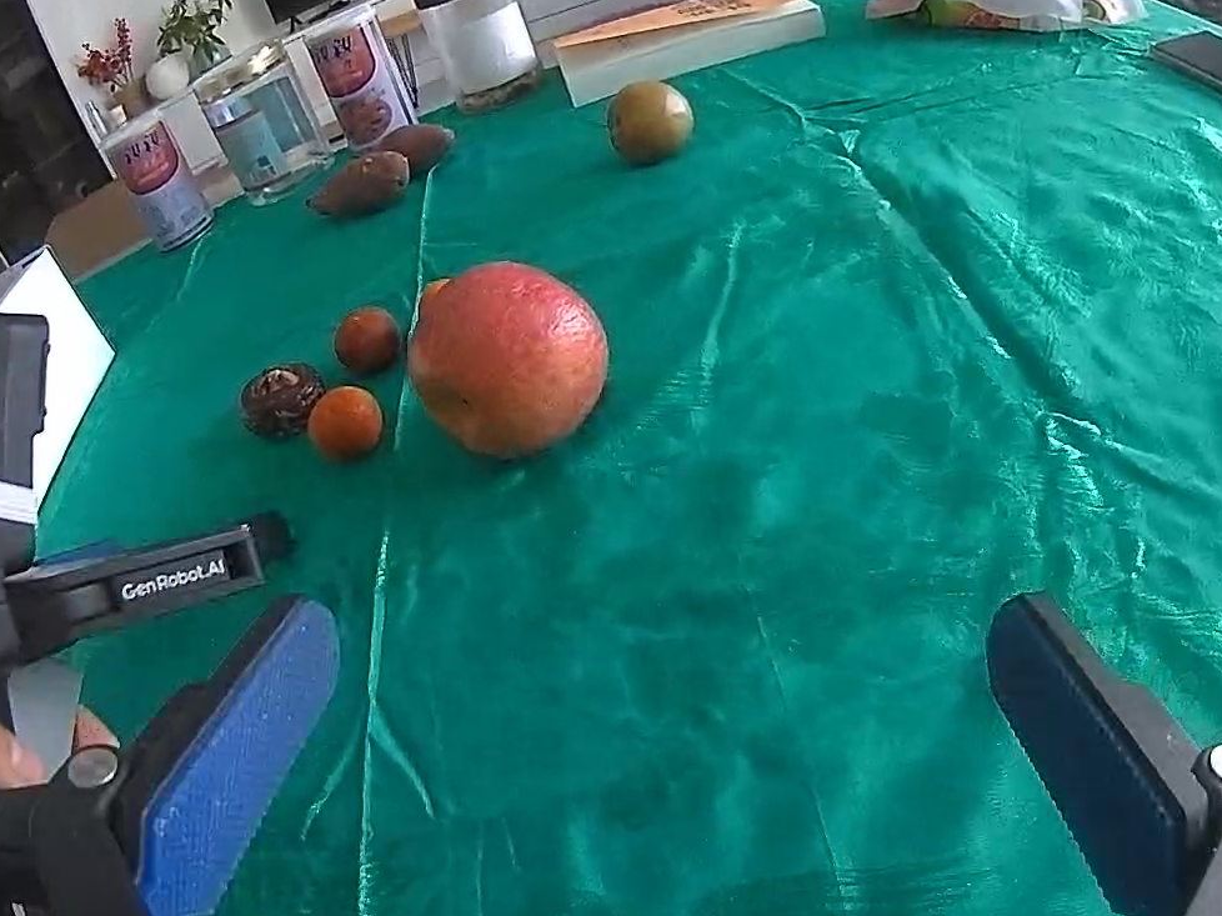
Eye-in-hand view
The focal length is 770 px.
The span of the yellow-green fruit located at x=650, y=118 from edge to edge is 4.9 centimeters.
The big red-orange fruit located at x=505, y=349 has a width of 6.8 centimeters.
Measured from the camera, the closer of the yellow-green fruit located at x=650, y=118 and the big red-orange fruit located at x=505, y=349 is the big red-orange fruit.
